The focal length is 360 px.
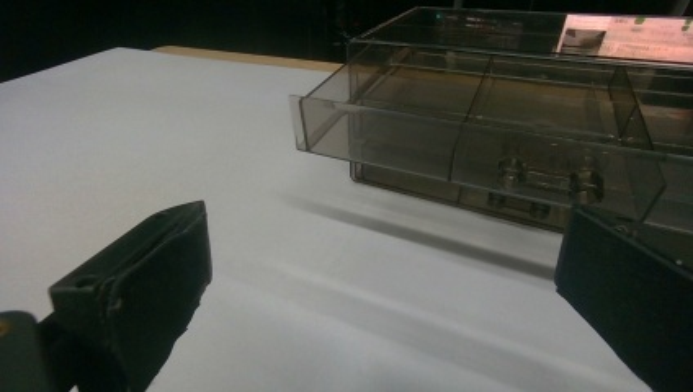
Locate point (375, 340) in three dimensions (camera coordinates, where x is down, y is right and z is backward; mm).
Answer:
(70, 14, -171)

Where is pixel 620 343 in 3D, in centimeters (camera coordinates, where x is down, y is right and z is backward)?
(3.1, 5.7, -7.3)

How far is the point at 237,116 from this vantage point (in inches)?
14.92

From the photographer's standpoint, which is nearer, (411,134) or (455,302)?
(411,134)

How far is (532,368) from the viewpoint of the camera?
15.7 centimetres

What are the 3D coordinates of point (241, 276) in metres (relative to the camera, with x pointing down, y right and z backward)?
(0.047, -0.060, -0.205)

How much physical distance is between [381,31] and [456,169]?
0.456ft

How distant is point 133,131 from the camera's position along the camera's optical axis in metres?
0.360

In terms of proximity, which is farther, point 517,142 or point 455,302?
point 455,302

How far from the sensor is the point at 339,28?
1.877 meters

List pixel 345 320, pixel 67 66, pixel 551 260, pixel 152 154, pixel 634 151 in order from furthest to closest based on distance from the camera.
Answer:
pixel 67 66, pixel 152 154, pixel 551 260, pixel 345 320, pixel 634 151

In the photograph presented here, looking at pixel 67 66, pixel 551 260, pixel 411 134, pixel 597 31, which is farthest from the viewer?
pixel 67 66

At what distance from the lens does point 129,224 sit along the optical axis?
0.804 feet

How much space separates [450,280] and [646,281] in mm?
133

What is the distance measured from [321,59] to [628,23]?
1.597 metres

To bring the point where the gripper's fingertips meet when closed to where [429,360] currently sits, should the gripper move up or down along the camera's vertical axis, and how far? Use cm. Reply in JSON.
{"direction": "down", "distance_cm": 6.9}

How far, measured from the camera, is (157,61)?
55.5 cm

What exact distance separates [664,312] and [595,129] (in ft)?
0.509

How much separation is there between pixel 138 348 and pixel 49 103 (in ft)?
1.676

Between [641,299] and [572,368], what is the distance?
11.3cm

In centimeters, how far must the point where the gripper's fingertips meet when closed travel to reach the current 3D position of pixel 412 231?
12.4

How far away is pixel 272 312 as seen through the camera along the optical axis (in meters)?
0.185

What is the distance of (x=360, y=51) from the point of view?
0.214 metres

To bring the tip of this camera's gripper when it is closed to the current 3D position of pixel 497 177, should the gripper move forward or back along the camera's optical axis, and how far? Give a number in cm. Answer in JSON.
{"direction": "forward", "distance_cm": 2.8}

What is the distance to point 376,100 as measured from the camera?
0.230 meters

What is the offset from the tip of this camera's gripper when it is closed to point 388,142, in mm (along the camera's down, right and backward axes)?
(-30, 10, -46)
